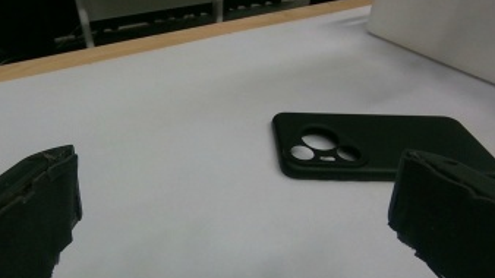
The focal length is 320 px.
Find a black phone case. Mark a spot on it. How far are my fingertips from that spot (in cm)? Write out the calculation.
Where the fingertips would meet: pixel (232, 169), depth ~ 11.4 cm
Black phone case: pixel (372, 138), depth ~ 25.9 cm
Forward = object depth - fingertip depth = 25.9 - 11.4 = 14.5 cm
Right of the fingertips ~ 12.7 cm
Down from the fingertips ~ -1.6 cm
Total distance = sqrt(forward**2 + right**2 + down**2) = sqrt(14.5**2 + 12.7**2 + (-1.6)**2) = 19.3 cm
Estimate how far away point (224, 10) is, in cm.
231.6
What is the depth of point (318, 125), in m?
0.269
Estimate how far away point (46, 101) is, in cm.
32.1
